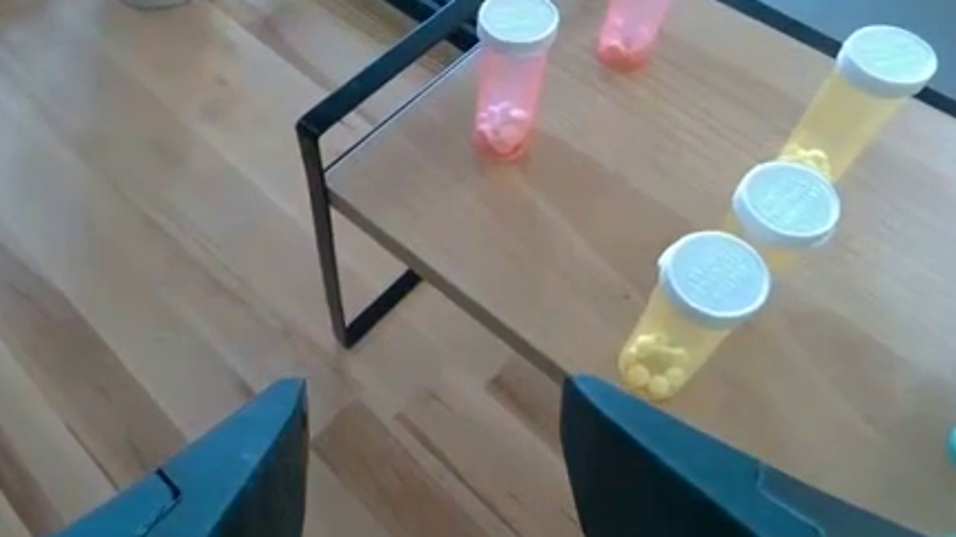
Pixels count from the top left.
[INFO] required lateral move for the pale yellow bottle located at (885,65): right
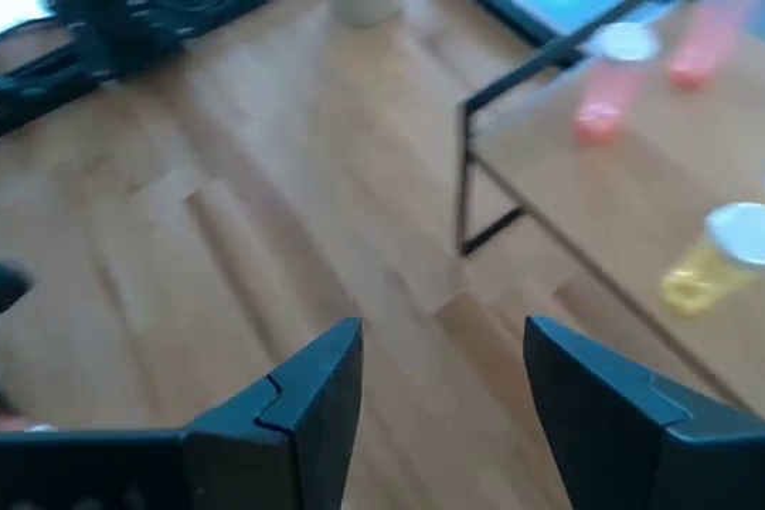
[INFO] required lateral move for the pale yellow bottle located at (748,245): right
